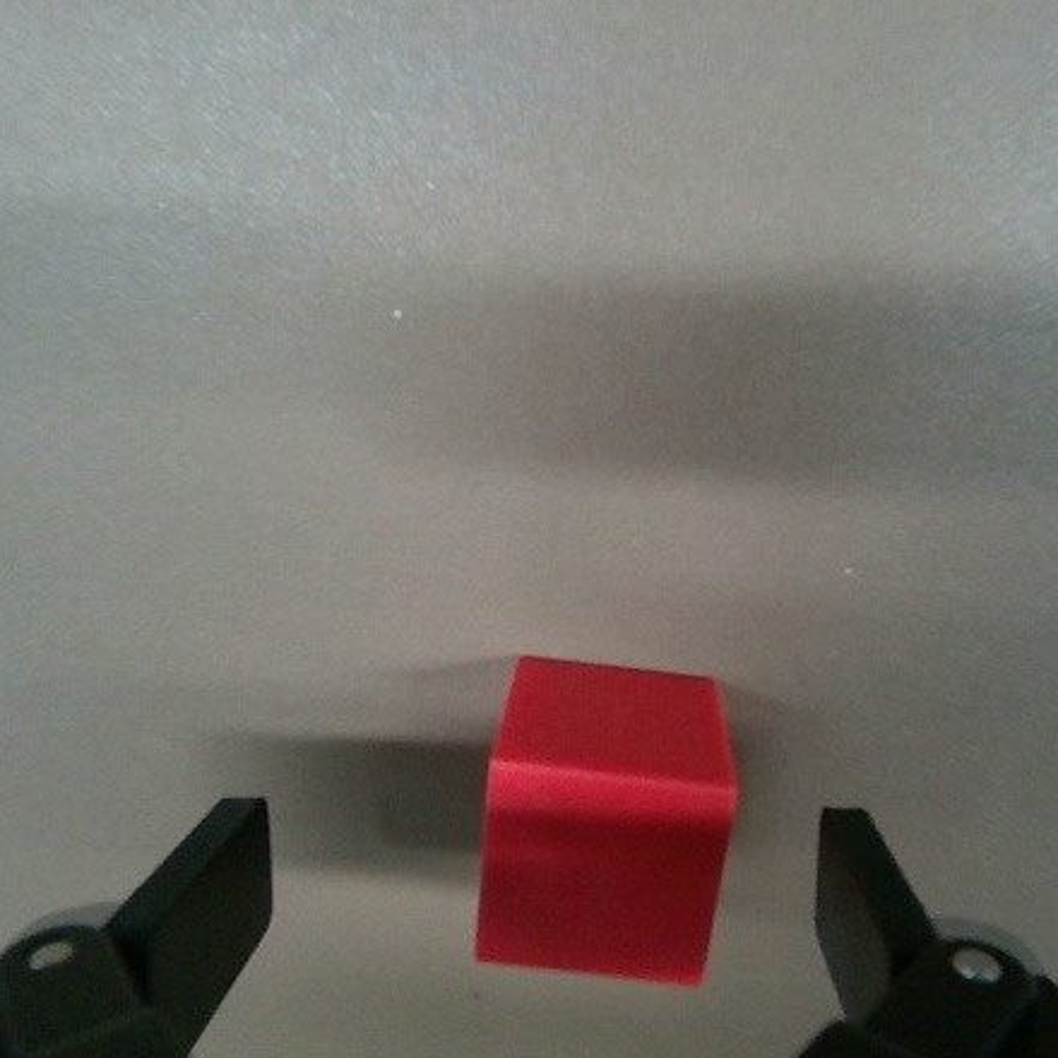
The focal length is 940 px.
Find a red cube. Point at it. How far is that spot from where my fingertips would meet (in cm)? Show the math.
Where the fingertips would meet: pixel (545, 865), depth ≈ 16.4 cm
Red cube: pixel (609, 813), depth ≈ 12.6 cm
Forward = object depth - fingertip depth = 12.6 - 16.4 = -3.8 cm
Right of the fingertips ≈ 1.1 cm
Down from the fingertips ≈ -2.1 cm
Distance = √(forward² + right² + down²) = √((-3.8)² + 1.1² + (-2.1)²) = 4.5 cm
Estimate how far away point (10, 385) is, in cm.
14.6
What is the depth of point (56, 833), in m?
0.167
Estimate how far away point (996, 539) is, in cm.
14.7
